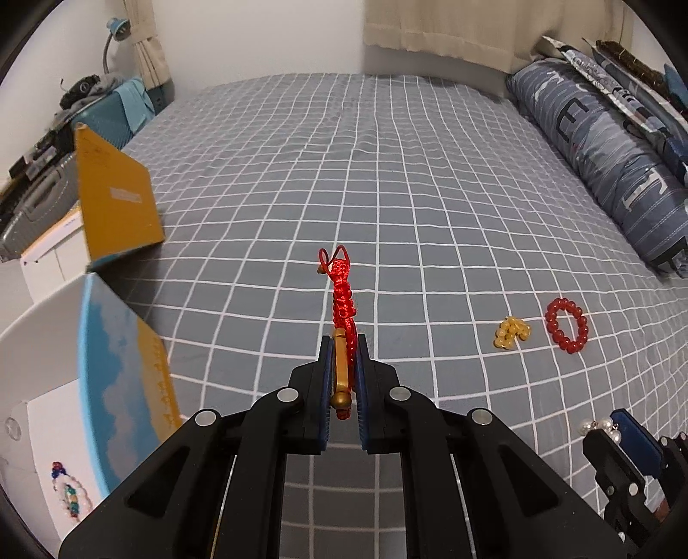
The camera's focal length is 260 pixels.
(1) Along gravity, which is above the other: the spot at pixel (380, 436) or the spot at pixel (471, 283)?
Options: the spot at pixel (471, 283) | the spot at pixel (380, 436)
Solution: the spot at pixel (380, 436)
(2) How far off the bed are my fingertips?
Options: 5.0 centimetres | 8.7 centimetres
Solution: 8.7 centimetres
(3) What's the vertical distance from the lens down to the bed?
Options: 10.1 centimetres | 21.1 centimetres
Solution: 21.1 centimetres
